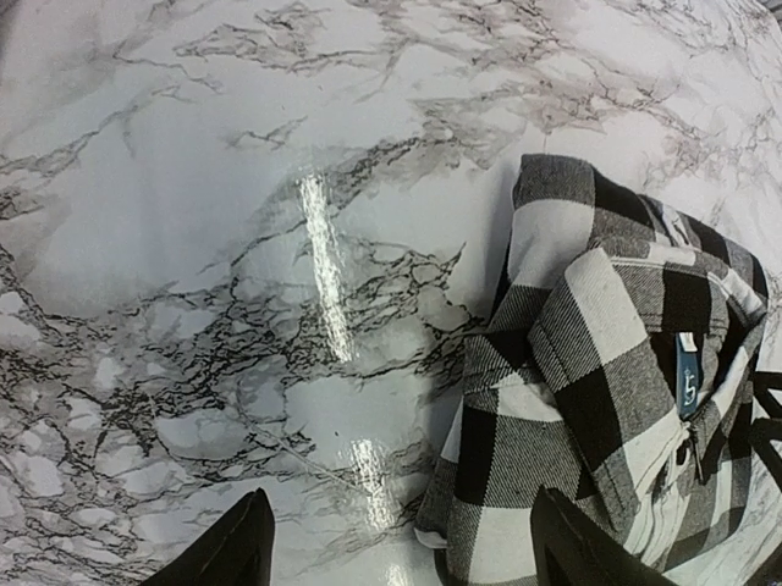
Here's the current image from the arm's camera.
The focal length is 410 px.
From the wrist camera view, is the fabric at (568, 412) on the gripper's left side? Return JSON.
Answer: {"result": false}
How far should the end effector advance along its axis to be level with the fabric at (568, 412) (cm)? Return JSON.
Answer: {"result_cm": 4.2}
